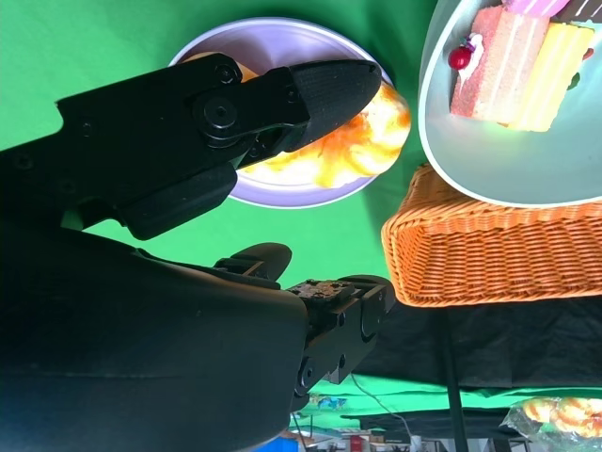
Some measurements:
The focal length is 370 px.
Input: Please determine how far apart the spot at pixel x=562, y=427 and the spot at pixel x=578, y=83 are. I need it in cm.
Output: 81.1 centimetres
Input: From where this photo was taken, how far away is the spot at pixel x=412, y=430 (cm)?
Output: 108.6 centimetres
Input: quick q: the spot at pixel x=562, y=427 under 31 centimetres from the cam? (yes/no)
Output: No
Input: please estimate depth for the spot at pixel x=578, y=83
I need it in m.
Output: 0.268 metres
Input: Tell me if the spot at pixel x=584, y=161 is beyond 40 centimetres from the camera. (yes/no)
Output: No
